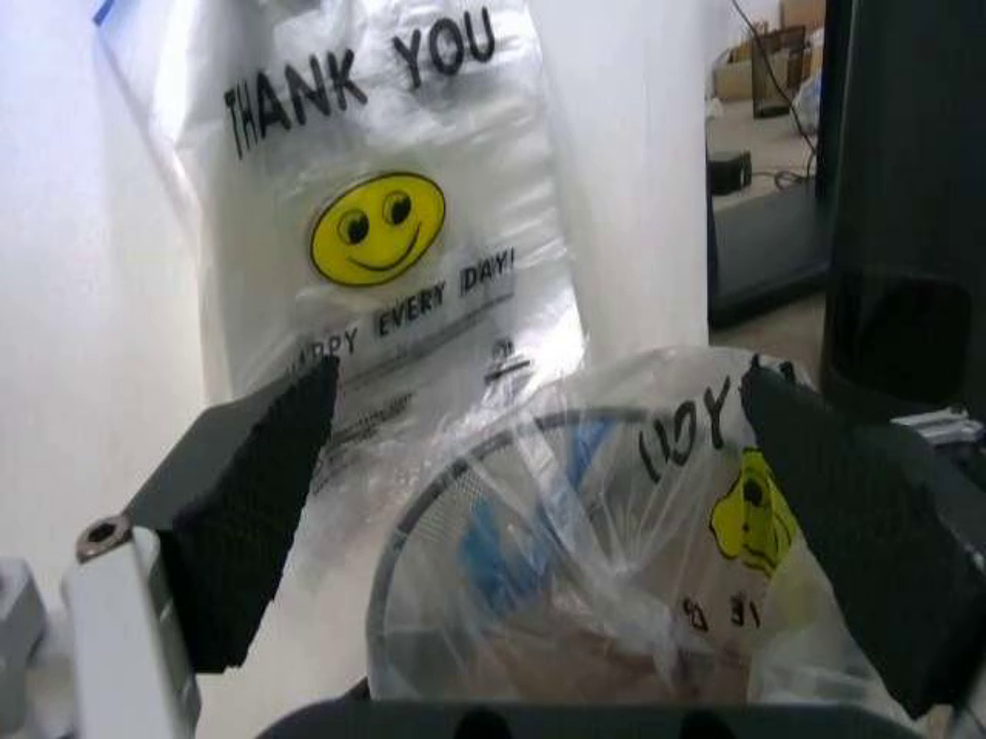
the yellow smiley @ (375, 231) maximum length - 4 inches.
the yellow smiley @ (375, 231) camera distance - 15 inches.
